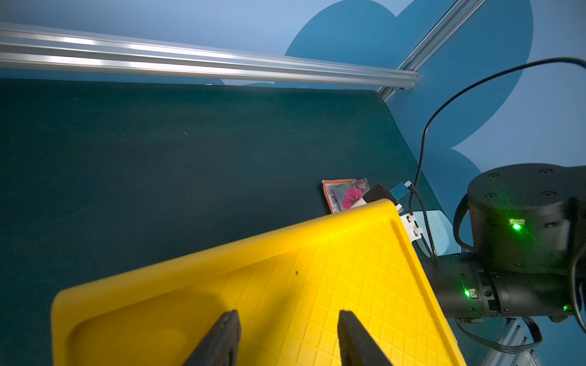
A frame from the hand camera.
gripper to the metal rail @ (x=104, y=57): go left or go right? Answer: Left.
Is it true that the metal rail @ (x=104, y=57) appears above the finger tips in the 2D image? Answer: Yes.
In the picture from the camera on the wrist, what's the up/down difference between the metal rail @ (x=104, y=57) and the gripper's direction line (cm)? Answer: 11.5 centimeters up.
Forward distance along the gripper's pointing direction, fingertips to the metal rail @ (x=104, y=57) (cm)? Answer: 26.0 centimeters.
